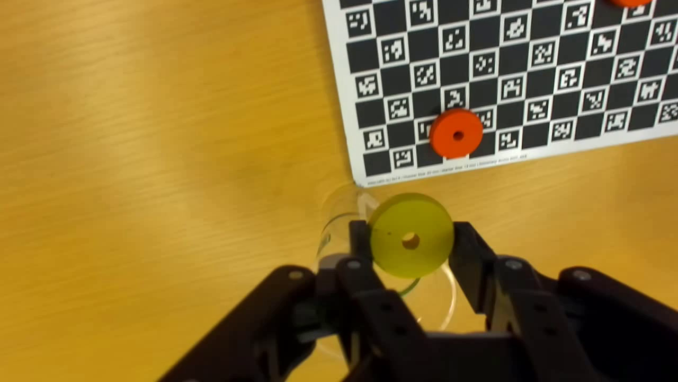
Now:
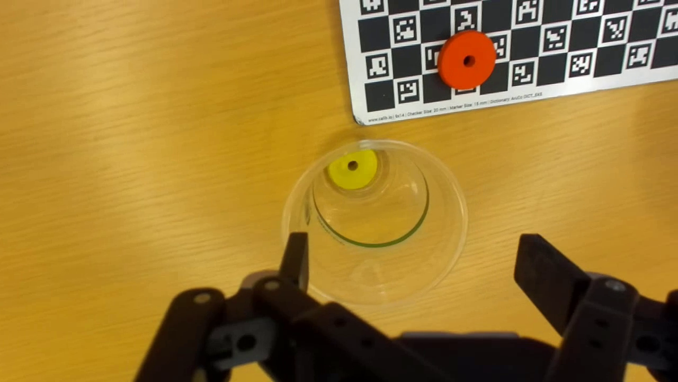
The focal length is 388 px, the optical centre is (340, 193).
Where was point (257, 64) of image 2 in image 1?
[265, 139]
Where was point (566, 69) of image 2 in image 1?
[549, 135]
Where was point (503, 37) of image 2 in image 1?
[490, 111]
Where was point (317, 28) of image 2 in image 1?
[318, 107]
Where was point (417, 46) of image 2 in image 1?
[410, 122]
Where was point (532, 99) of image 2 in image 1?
[518, 160]
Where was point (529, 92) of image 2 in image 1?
[515, 155]
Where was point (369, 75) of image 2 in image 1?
[367, 147]
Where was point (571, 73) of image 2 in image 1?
[553, 138]
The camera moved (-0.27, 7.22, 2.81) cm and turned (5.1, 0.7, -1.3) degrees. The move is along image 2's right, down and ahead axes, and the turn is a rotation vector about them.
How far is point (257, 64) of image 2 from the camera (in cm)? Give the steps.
Match in image 1: (265, 139)
Lens distortion: small
Without the rotation = (265, 139) rotated by (-5.1, -0.7, 1.3) degrees = (262, 172)
Shift in y = 172 - 64 = 108 px
Pixels from centre = 172 - 193 = -21 px
Depth = (focal length * move down - pixels from centre * move ahead) / shift = (388 * 7.22 - (-21) * 2.81) / 108 = (2801.36 - (-59.01)) / 108 = 2860.37 / 108 = 26.5 cm
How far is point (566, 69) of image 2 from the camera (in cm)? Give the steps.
Match in image 1: (549, 135)
Lens distortion: small
Without the rotation = (549, 135) rotated by (-5.1, -0.7, 1.3) degrees = (542, 175)
Shift in y = 175 - 69 = 106 px
Pixels from centre = 175 - 193 = -18 px
Depth = (focal length * move down - pixels from centre * move ahead) / shift = (388 * 7.22 - (-18) * 2.81) / 106 = (2801.36 - (-50.58)) / 106 = 2851.94 / 106 = 26.9 cm
